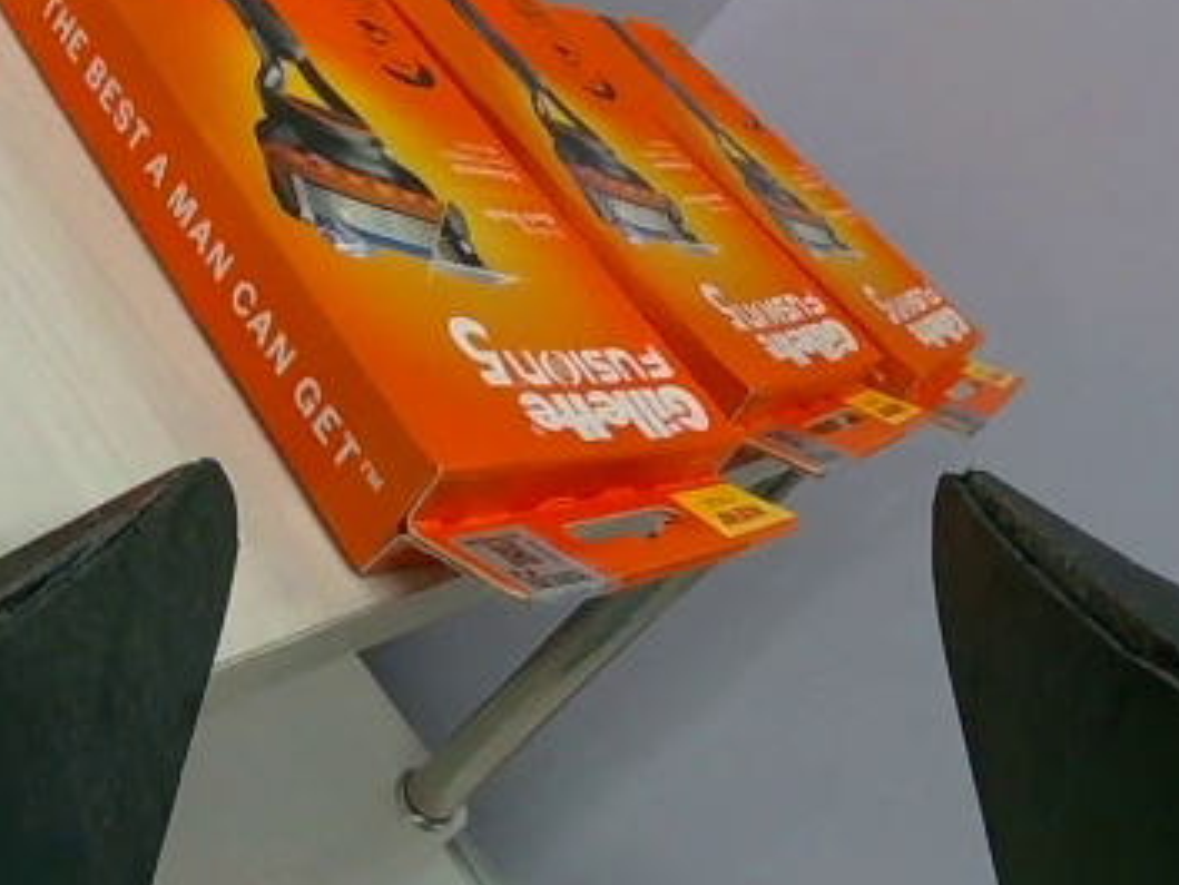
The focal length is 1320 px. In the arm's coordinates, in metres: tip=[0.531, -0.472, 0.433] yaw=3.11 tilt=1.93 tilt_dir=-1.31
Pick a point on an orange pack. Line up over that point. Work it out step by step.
Orange pack: pixel (472, 405)
Going straight down, the gripper lands at: (304, 808)
Gap right in the image ≈ -0.003 m
Gap up in the image ≈ 0.067 m
Image right, in the arm's axes = (cos(yaw), sin(yaw)) = (cos(3.11), sin(3.11)) = (-1.000, 0.032)
Image up, in the arm's axes = (-sin(yaw), cos(yaw)) = (-0.032, -1.000)
Move = gap right × image right + gap up × image up = -0.003 × (-1.000, 0.032) + 0.067 × (-0.032, -1.000) = (0.001, -0.067) m
Goal = tip + move = (0.531, -0.472) + (0.001, -0.067) = (0.532, -0.539) m
Length of the move = √(0.001² + (-0.067)²) = 0.067 m
Lined up already (within 0.02 m)? 0.067 ≥ 0.02, so no
